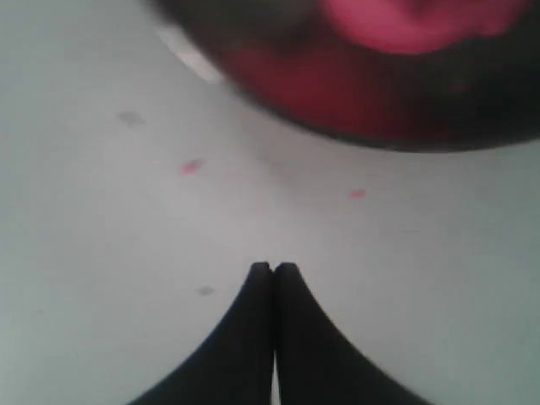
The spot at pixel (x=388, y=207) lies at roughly 0.167 m from the camera.
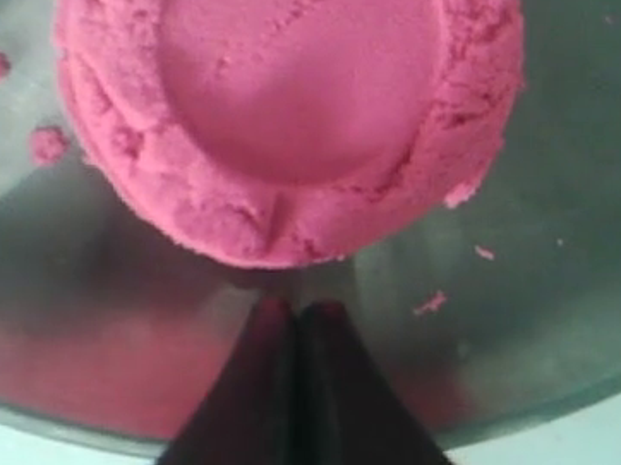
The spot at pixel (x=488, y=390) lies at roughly 0.148 m from the camera.
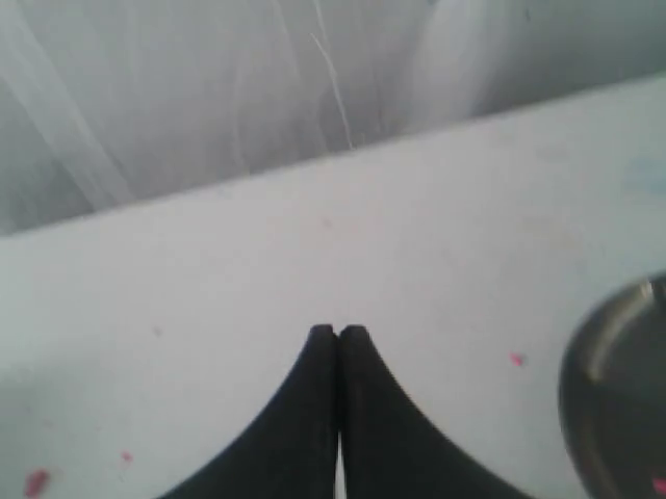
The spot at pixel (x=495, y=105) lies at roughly 0.714 m from the camera.
